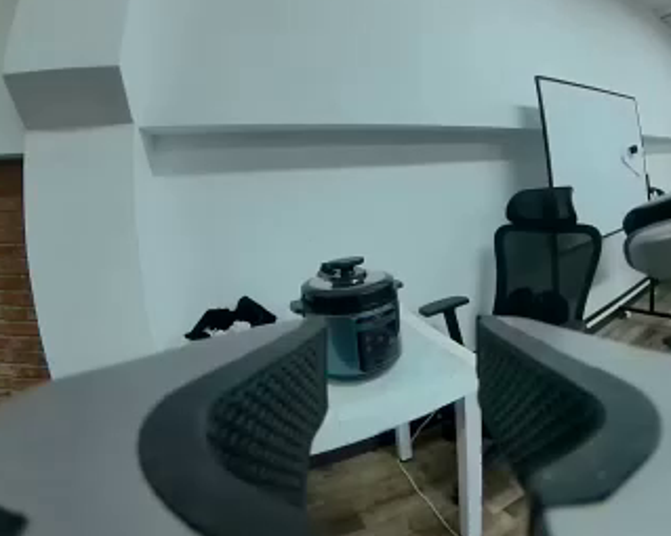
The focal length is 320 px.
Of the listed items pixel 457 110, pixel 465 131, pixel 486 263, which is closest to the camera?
pixel 457 110

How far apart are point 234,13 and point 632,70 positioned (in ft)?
9.997

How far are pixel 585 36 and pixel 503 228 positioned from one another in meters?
1.678

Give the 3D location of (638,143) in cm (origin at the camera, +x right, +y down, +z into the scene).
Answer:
(202.0, -69.6, 141.5)

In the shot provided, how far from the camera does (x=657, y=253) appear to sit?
0.111 metres

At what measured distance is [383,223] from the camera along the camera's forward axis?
134.2 centimetres

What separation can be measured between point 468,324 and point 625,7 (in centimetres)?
332.3

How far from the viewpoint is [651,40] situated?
1.657 m

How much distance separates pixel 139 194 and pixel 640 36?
4046mm

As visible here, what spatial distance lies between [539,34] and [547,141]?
80.2 cm

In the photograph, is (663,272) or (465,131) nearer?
(663,272)

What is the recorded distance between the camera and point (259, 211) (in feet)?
3.953

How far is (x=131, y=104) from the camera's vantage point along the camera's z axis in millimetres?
823

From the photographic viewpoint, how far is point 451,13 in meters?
1.087

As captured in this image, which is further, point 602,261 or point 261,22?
point 602,261

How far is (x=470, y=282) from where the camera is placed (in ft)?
4.958

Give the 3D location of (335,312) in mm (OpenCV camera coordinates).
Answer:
(-1, 99, 743)

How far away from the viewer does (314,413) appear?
0.352 ft

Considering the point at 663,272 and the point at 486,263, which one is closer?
the point at 663,272

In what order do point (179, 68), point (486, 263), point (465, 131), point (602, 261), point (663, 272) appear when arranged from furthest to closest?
point (602, 261)
point (486, 263)
point (465, 131)
point (179, 68)
point (663, 272)

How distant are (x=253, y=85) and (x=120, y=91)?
420 millimetres

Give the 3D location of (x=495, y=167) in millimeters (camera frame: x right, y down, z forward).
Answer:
(827, -496, 1451)

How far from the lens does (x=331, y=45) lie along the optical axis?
0.994 meters
